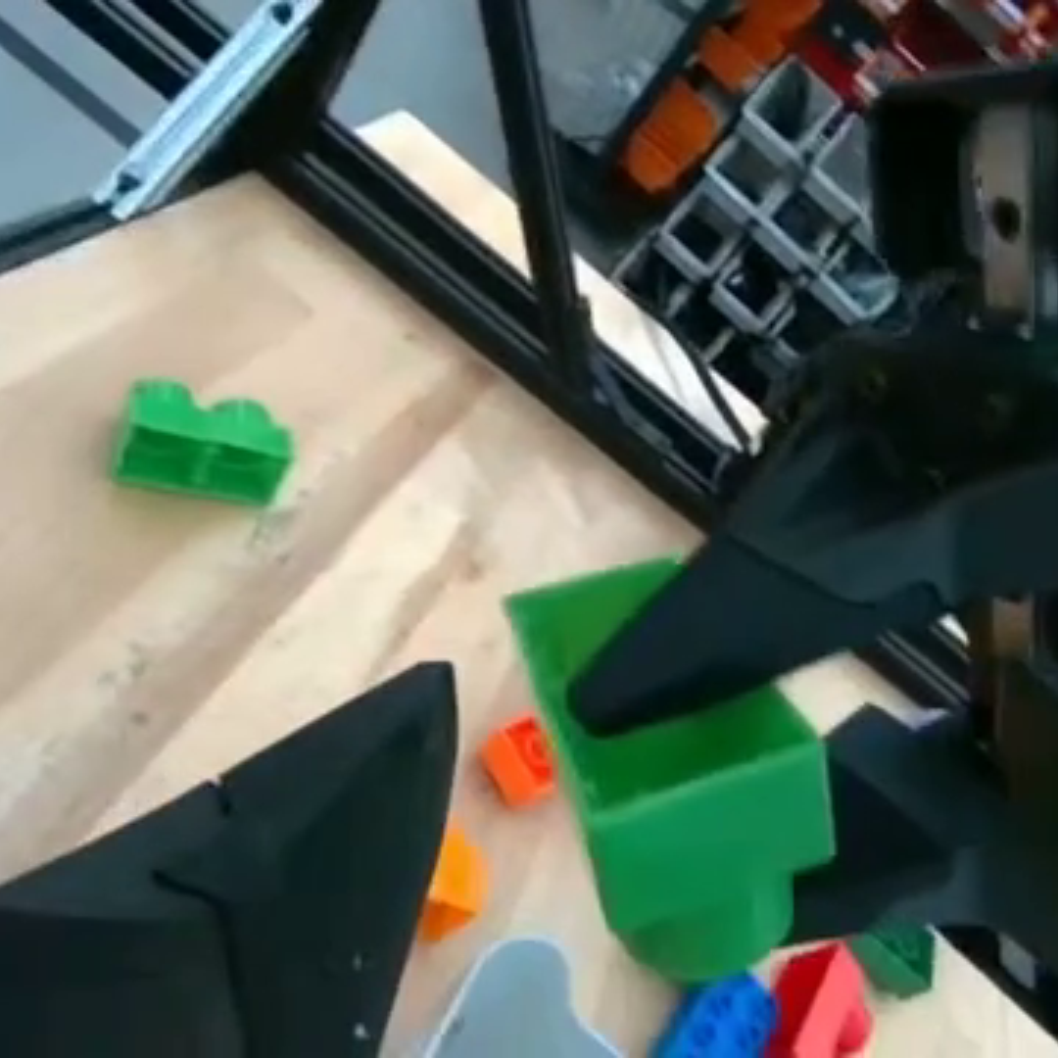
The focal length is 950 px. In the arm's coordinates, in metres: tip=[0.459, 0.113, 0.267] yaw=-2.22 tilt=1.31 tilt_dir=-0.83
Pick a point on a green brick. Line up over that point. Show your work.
Green brick: pixel (697, 792)
Spot straight below the gripper: (631, 780)
Offset right in the picture ≈ 0.006 m
Offset up in the picture ≈ -0.002 m
Picture right, in the arm's axes = (cos(yaw), sin(yaw)) = (cos(-2.22), sin(-2.22)) = (-0.605, -0.797)
Picture up, in the arm's axes = (-sin(yaw), cos(yaw)) = (0.797, -0.605)
Move = offset right × picture right + offset up × picture up = 0.006 × (-0.605, -0.797) + (-0.002) × (0.797, -0.605) = (-0.005, -0.004) m
New position = tip + move = (0.459, 0.113) + (-0.005, -0.004) = (0.454, 0.109) m
Distance to move = √((-0.005)² + (-0.004)²) = 0.006 m
Lined up already (within 0.02 m)? 0.006 < 0.02, so yes
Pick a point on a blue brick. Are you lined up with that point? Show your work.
Blue brick: pixel (736, 1009)
Spot straight below the gripper: (631, 780)
Offset right in the picture ≈ 0.195 m
Offset up in the picture ≈ 0.103 m (as if seen from straight overhead; perspective puts the point's pixel below the landing spot)
Picture right, in the arm's axes = (cos(yaw), sin(yaw)) = (cos(-2.22), sin(-2.22)) = (-0.605, -0.797)
Picture up, in the arm's axes = (-sin(yaw), cos(yaw)) = (0.797, -0.605)
Move = offset right × picture right + offset up × picture up = 0.195 × (-0.605, -0.797) + 0.103 × (0.797, -0.605) = (-0.036, -0.218) m
New position = tip + move = (0.459, 0.113) + (-0.036, -0.218) = (0.423, -0.105) m
Distance to move = √((-0.036)² + (-0.218)²) = 0.221 m
Lined up (within 0.02 m)? 0.221 ≥ 0.02, so no
